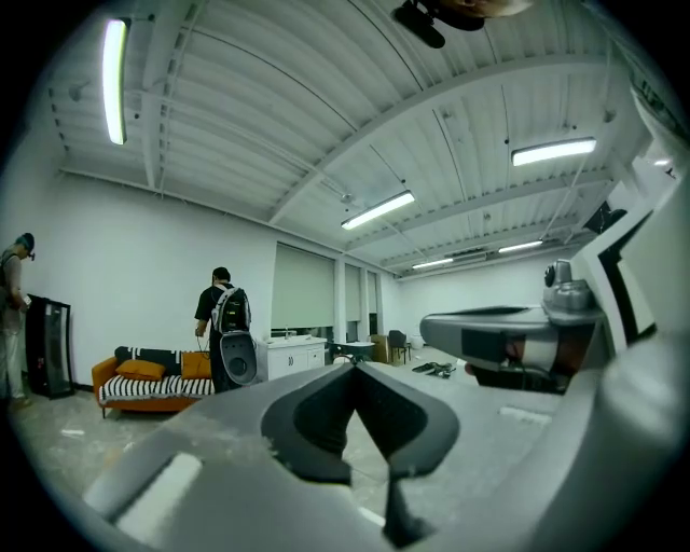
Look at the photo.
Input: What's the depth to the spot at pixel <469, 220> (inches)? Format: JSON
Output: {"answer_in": 101.0}
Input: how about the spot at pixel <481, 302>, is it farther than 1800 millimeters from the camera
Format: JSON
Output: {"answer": true}
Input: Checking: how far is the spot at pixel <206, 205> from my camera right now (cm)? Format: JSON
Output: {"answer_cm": 175.3}
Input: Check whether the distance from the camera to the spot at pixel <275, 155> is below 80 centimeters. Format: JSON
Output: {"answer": false}
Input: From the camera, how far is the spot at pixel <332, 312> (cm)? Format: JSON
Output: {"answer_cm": 355.8}
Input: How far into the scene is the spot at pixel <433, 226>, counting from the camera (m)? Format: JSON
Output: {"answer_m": 2.903}
